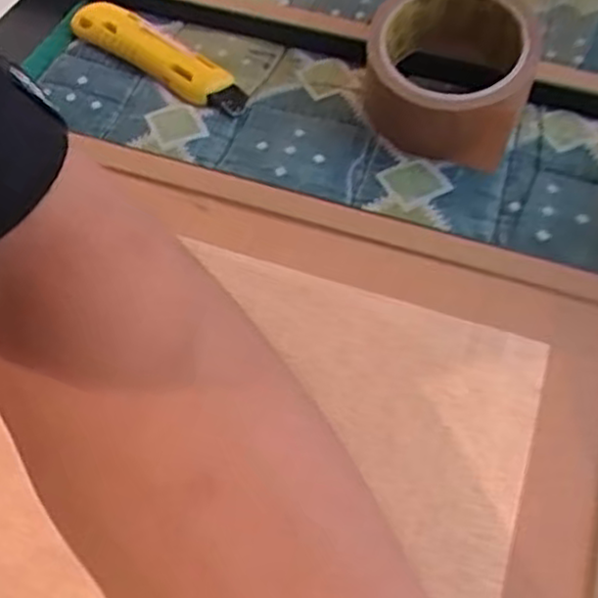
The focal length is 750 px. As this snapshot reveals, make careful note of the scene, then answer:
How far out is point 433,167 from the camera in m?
0.436

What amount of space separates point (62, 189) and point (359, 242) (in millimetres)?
226

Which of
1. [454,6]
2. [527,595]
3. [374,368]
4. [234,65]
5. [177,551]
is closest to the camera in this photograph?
[177,551]

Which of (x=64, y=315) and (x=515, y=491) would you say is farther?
(x=515, y=491)

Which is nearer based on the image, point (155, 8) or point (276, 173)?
point (276, 173)

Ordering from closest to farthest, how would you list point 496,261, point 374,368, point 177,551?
1. point 177,551
2. point 374,368
3. point 496,261

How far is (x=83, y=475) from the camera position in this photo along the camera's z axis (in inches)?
6.71

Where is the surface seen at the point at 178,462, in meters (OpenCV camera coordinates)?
(-0.026, 0.036, 0.164)

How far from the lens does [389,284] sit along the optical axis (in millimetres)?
373

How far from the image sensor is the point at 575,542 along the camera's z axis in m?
0.299

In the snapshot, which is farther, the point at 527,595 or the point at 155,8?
the point at 155,8

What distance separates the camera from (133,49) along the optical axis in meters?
0.495

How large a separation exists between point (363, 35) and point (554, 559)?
34.1 centimetres

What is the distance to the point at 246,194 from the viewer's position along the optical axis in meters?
0.413

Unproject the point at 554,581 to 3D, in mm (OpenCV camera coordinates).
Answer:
(97, 107, 292)

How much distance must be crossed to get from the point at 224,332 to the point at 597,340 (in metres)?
0.233

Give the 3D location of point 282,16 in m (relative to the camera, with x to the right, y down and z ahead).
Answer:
(-0.011, -0.189, 0.498)

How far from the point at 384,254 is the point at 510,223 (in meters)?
0.080

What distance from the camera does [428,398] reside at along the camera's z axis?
33.7 centimetres

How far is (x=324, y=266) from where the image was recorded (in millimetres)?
382

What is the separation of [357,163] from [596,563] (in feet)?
0.807

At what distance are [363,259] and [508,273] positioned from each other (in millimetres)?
72

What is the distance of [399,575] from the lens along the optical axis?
169 mm
